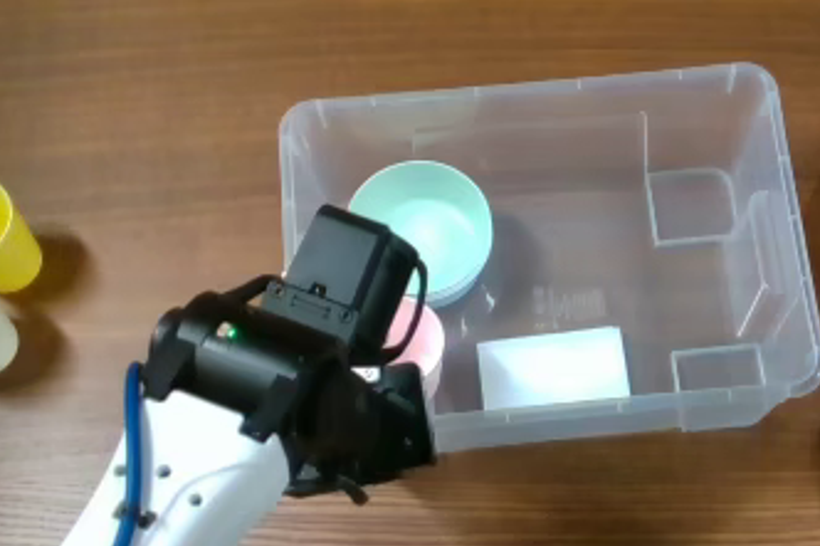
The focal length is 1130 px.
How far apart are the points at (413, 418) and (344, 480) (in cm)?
5.5
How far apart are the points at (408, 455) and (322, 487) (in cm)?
5.7
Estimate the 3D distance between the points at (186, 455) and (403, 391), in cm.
21.9
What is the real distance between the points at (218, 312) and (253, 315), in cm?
1.5
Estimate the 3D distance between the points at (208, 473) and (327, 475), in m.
0.206
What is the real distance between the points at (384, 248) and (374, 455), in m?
0.138
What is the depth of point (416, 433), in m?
0.673
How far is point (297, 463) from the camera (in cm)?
52.7
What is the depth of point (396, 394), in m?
0.678
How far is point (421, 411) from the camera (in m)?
0.675
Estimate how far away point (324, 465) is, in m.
0.634
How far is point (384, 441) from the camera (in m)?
0.669
